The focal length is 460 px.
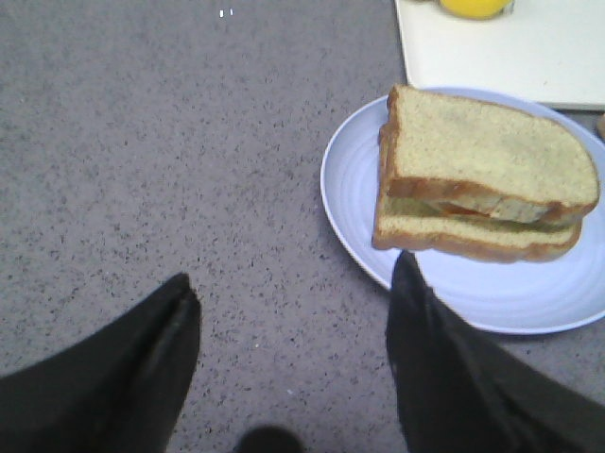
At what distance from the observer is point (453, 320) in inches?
3.65

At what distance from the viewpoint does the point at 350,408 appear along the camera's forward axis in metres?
0.264

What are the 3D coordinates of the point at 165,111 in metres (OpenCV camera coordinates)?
(-0.124, -0.085, 0.421)

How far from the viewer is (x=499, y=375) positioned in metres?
0.075

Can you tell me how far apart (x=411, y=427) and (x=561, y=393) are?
0.038 metres

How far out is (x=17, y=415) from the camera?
0.060 m

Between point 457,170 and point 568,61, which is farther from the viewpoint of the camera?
point 568,61

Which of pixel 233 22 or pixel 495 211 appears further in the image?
pixel 233 22

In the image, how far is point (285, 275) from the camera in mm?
317

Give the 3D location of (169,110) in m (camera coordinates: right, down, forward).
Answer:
(-0.121, -0.086, 0.422)

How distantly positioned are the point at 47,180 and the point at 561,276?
0.386 metres

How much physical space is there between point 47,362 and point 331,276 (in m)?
0.252

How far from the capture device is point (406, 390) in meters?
0.104

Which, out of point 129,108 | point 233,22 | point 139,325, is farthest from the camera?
point 233,22

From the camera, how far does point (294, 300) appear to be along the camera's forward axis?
306 mm

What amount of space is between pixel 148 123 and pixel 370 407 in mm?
295

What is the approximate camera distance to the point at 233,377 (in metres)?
0.274

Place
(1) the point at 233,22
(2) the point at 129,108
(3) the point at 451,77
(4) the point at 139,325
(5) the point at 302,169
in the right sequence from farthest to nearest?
(1) the point at 233,22 → (3) the point at 451,77 → (2) the point at 129,108 → (5) the point at 302,169 → (4) the point at 139,325

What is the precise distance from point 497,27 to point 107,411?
554 millimetres

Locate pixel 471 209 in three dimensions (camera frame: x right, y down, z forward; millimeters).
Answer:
(115, 3, 318)

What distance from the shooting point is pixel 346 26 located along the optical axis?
515mm

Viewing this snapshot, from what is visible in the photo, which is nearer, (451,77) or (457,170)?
(457,170)

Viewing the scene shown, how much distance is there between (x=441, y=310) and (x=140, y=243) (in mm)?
278
